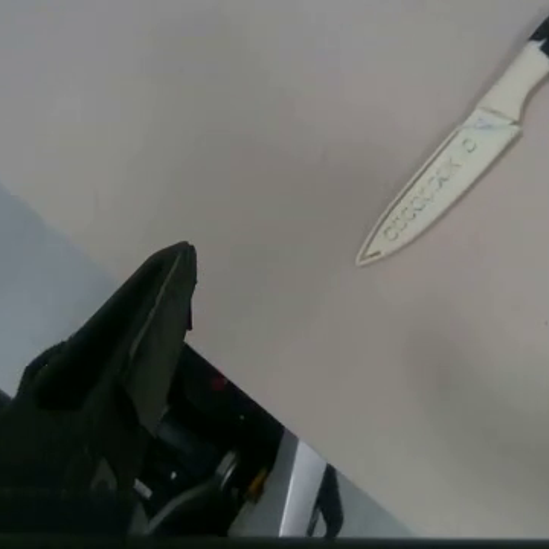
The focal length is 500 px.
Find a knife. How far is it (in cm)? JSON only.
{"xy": [475, 144], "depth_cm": 29.2}
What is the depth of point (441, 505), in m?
0.26
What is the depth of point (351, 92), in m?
0.31
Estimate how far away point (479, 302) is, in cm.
28.1
